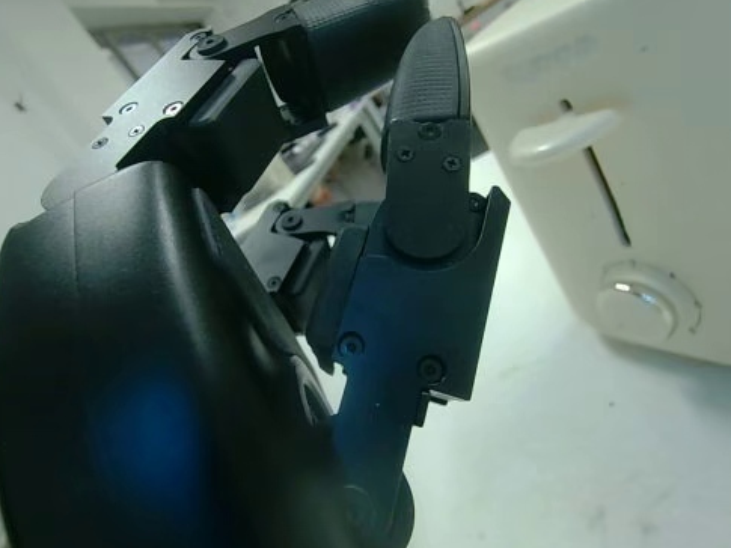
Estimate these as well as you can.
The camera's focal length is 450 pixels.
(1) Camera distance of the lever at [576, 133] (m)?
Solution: 0.152 metres
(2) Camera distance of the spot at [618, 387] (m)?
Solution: 0.217 metres
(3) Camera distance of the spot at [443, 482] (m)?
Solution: 0.233 metres
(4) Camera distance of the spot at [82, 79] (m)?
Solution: 2.163 metres
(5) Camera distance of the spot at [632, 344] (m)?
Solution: 0.232 metres
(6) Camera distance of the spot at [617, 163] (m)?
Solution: 0.162 metres
